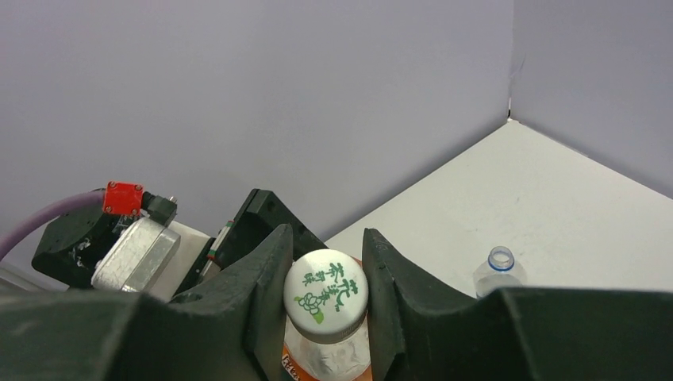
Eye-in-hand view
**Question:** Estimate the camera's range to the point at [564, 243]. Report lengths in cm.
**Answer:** 64.7

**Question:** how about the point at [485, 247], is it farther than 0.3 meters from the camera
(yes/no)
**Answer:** Yes

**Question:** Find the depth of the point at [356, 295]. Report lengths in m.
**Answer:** 0.110

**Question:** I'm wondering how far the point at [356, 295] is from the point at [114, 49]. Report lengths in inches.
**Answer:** 19.2

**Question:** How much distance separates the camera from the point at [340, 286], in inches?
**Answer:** 4.4

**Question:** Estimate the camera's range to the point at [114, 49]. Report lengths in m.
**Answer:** 0.438

